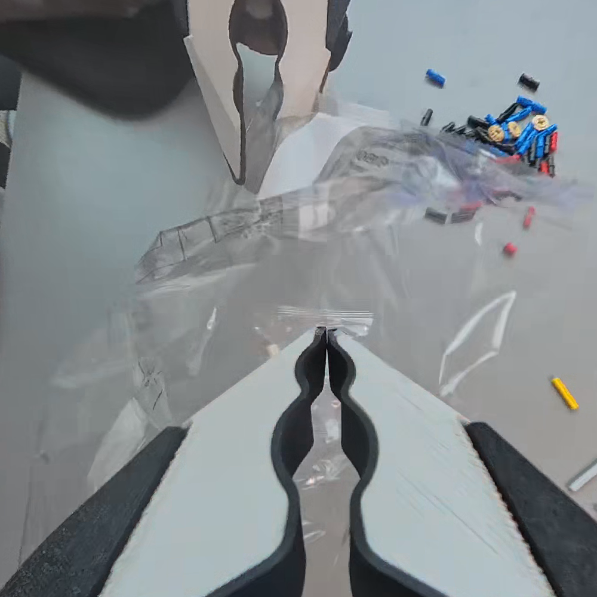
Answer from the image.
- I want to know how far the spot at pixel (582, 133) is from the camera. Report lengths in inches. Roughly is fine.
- The camera is 15 inches from the spot at pixel (582, 133).
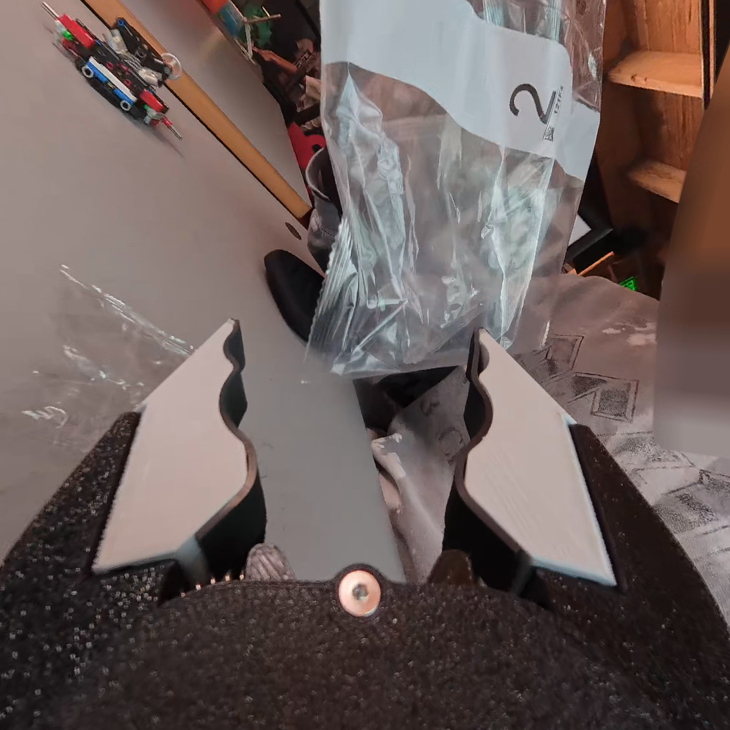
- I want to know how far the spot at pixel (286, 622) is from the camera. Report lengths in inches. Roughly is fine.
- The camera is 2 inches from the spot at pixel (286, 622).
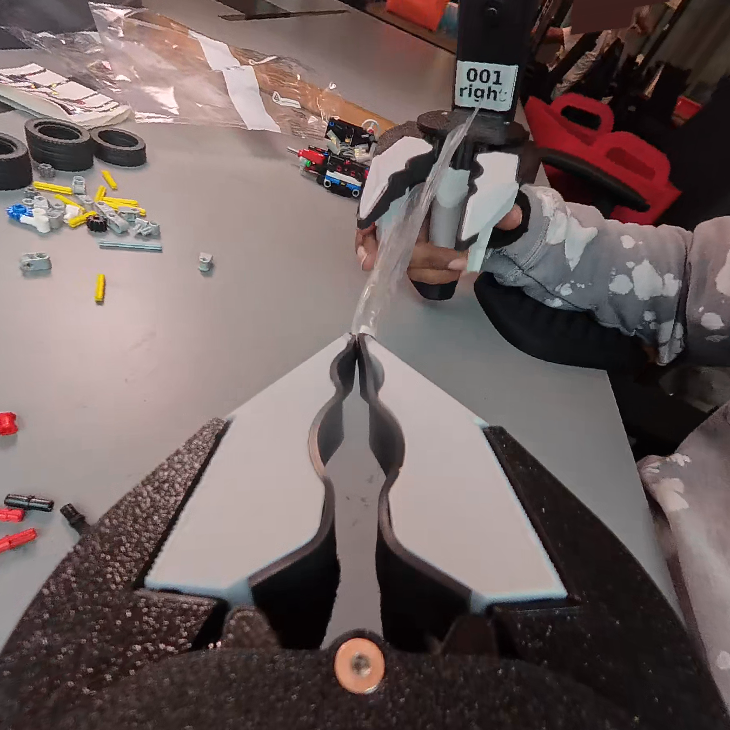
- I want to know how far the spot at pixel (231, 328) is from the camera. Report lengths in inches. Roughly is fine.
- The camera is 11 inches from the spot at pixel (231, 328).
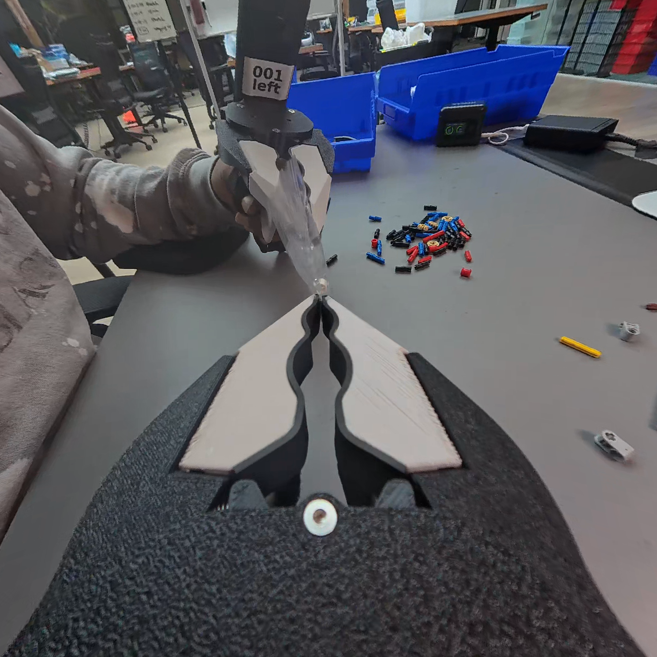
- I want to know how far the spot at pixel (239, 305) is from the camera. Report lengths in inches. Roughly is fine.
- The camera is 12 inches from the spot at pixel (239, 305).
